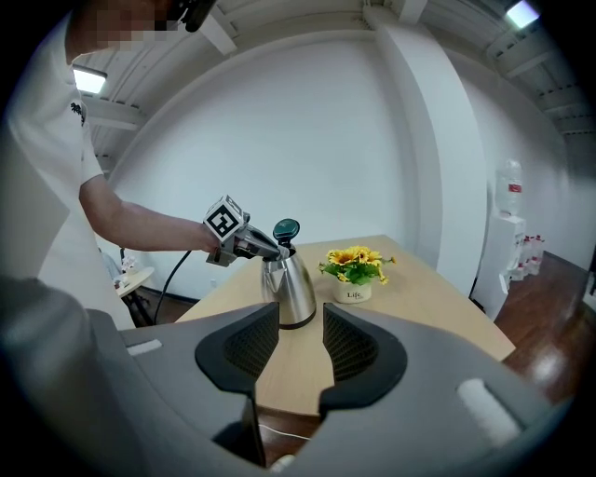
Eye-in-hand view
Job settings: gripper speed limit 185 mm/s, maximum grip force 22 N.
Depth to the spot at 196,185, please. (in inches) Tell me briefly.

Estimated at 46.0 in.

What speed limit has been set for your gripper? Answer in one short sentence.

My gripper's speed limit is set to 185 mm/s.

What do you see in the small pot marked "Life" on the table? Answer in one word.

Flowers

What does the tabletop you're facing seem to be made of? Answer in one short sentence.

It seems to be made of light-coloured wood or a wood-look laminate.

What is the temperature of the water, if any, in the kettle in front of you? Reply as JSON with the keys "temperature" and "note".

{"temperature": null, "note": "The photo can't show how hot or cold the contents are."}

